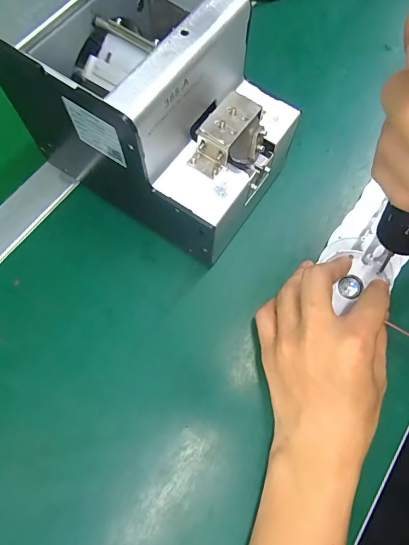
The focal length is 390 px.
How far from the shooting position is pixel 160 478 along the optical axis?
283mm

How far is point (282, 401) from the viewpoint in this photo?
0.262m

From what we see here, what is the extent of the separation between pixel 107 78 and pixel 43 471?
276 mm

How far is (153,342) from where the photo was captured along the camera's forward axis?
31.4 cm

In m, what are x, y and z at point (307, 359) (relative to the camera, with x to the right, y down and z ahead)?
(0.066, 0.056, 0.246)

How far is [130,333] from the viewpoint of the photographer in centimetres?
31.6

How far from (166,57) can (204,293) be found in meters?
0.178

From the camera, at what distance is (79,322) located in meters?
0.320

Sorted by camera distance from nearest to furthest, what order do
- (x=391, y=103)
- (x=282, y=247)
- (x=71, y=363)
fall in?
(x=391, y=103), (x=71, y=363), (x=282, y=247)

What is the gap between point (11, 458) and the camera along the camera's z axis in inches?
11.40

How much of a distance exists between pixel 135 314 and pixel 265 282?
0.112 meters

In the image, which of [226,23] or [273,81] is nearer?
[226,23]

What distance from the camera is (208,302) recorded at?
326mm

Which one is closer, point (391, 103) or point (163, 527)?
point (391, 103)

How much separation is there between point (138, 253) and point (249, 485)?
0.650 feet

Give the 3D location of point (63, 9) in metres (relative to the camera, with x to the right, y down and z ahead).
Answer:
(-0.083, -0.156, 0.231)

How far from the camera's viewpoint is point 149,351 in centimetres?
31.1

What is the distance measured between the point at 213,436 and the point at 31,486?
0.131 m

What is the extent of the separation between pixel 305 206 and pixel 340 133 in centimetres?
9.6

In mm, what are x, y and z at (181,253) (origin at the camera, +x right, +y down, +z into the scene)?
(-19, -17, 336)

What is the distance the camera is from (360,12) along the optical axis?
0.440m

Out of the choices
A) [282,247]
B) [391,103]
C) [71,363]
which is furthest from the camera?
[282,247]

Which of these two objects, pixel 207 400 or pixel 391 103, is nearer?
pixel 391 103
